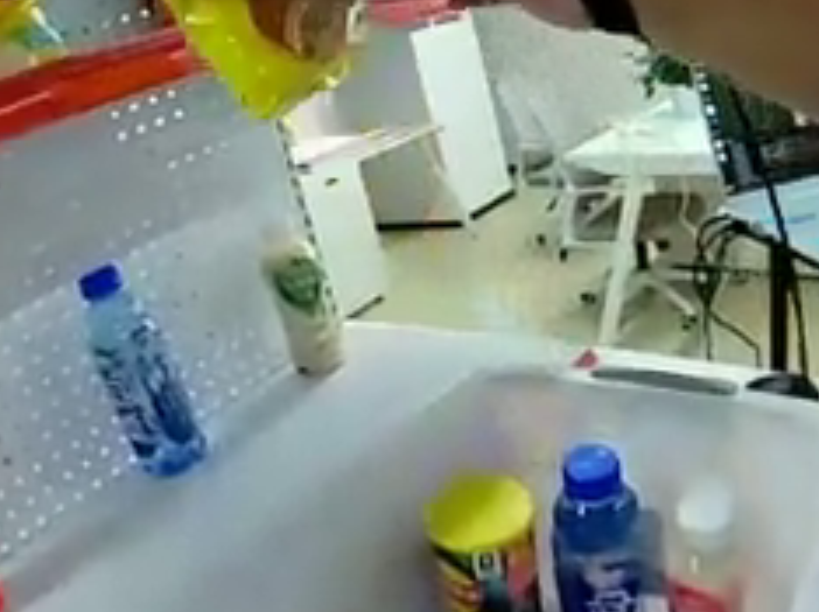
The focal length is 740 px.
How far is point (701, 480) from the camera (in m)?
0.491
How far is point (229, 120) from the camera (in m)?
0.791
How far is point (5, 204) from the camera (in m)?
0.623
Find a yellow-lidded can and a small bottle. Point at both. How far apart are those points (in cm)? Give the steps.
Yellow-lidded can: at (481, 512), depth: about 46.3 cm
Small bottle: at (131, 354), depth: about 64.9 cm
Offset across the image: about 31.3 cm
Depth offset = 64.9 - 46.3 = 18.6 cm
Total distance = sqrt(offset across the image^2 + depth offset^2) = sqrt(31.3^2 + 18.6^2) = 36.4 cm
